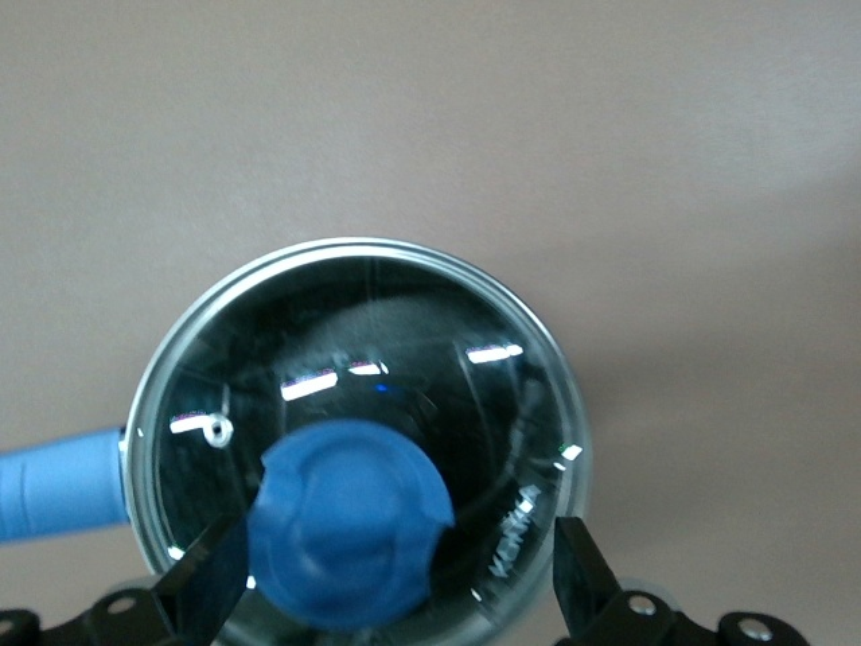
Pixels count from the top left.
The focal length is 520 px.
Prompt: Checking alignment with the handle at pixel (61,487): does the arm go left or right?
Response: To reach the handle at pixel (61,487), the hand has to go left.

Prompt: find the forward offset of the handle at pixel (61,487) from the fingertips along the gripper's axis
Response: The forward distance from the fingertips along the gripper's axis to the handle at pixel (61,487) is 3.0 centimetres.

